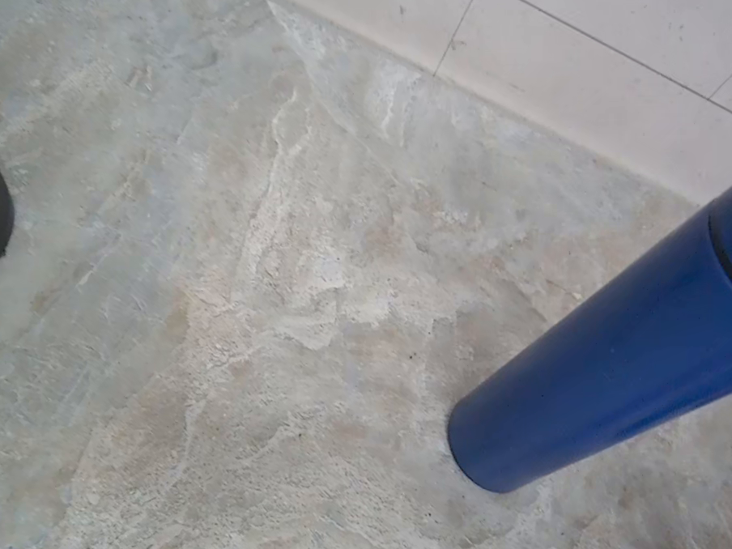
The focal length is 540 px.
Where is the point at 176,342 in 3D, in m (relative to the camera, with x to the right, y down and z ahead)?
(-0.112, 0.038, 0.309)

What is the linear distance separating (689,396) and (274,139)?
1.030ft

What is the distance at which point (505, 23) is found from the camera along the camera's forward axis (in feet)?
1.759

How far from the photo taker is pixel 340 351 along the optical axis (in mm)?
346

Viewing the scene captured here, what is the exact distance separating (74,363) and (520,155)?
1.337 ft

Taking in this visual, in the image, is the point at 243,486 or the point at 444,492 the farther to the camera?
the point at 444,492

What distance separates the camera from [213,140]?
39.9cm

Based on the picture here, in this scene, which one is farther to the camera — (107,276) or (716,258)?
(107,276)

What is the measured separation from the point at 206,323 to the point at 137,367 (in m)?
0.047

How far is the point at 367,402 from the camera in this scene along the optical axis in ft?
1.094

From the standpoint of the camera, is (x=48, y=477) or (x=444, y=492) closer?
(x=48, y=477)

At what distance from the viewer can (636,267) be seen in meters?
0.233

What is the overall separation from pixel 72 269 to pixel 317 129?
0.213 metres

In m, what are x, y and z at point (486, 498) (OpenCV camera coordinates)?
(0.074, 0.132, 0.328)

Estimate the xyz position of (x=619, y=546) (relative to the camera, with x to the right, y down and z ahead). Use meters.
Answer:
(0.164, 0.167, 0.345)

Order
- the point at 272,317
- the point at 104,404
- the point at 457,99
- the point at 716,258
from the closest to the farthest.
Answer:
1. the point at 716,258
2. the point at 104,404
3. the point at 272,317
4. the point at 457,99

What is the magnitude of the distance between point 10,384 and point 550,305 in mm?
371

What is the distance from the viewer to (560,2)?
1.699 feet

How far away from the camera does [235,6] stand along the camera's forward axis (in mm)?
486

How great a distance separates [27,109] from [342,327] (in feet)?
0.797

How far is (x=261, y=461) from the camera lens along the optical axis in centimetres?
29.0

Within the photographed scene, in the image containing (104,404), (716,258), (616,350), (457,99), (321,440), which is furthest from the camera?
(457,99)

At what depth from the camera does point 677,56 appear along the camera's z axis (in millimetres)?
534
